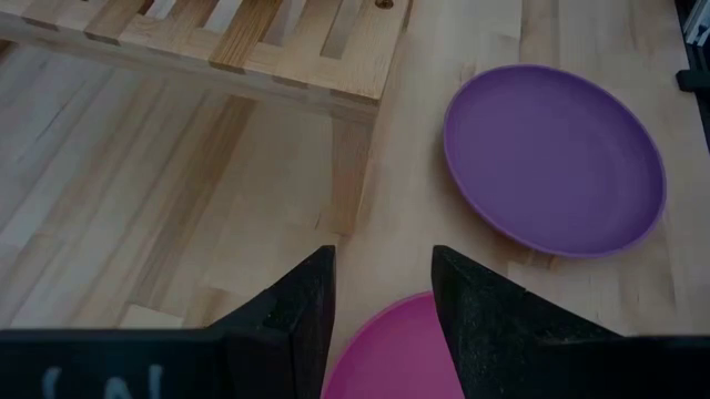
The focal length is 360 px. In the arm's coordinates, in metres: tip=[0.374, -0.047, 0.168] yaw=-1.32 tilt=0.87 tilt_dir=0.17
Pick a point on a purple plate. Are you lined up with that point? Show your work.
Purple plate: pixel (555, 156)
Going straight down, the gripper lands at: (353, 345)
Offset right in the picture ≈ 0.192 m
Offset up in the picture ≈ 0.169 m
Picture right, in the arm's axes = (cos(yaw), sin(yaw)) = (cos(-1.32), sin(-1.32)) = (0.248, -0.969)
Picture up, in the arm's axes = (-sin(yaw), cos(yaw)) = (0.969, 0.248)
Move = offset right × picture right + offset up × picture up = 0.192 × (0.248, -0.969) + 0.169 × (0.969, 0.248) = (0.211, -0.144) m
Goal = tip + move = (0.374, -0.047) + (0.211, -0.144) = (0.585, -0.191) m
Distance to move = √(0.211² + (-0.144)²) = 0.255 m
Lined up (within 0.02 m)? 0.255 ≥ 0.02, so no
